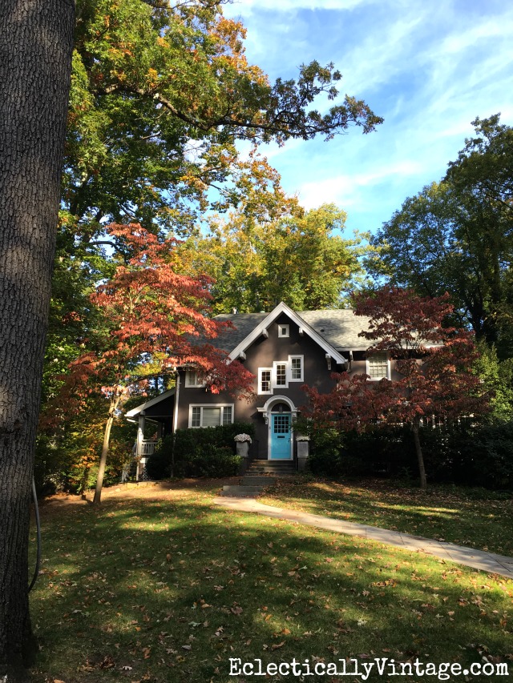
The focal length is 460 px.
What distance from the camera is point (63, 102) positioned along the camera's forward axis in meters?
4.22

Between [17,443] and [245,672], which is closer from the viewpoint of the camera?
[17,443]

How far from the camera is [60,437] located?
47.4ft

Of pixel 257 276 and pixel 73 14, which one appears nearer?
pixel 73 14

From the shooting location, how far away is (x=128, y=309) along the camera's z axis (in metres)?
13.2

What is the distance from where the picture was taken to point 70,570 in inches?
273

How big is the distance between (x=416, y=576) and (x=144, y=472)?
51.7ft

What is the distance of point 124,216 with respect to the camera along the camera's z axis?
19.5m

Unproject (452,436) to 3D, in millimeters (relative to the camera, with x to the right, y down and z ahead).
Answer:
(6797, 3308, 15859)

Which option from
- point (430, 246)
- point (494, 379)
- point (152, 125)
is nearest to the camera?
point (152, 125)

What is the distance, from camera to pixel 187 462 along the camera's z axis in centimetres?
1895

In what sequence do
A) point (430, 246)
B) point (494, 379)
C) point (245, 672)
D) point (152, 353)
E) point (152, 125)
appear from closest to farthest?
1. point (245, 672)
2. point (152, 353)
3. point (152, 125)
4. point (494, 379)
5. point (430, 246)

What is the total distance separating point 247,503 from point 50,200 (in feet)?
33.6

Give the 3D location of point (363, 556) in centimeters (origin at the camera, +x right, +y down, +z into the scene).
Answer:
(170, 340, 725)

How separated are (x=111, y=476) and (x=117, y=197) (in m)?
11.3

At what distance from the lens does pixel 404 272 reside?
33938 millimetres

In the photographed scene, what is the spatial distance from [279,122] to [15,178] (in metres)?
8.57

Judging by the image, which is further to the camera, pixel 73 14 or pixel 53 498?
pixel 53 498

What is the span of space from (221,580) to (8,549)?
3571mm

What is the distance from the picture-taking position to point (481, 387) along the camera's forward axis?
17031mm

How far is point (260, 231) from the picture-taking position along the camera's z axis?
3469 centimetres

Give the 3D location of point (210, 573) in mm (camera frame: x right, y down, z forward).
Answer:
(-660, 3330, 6551)

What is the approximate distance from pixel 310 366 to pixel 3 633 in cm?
1858
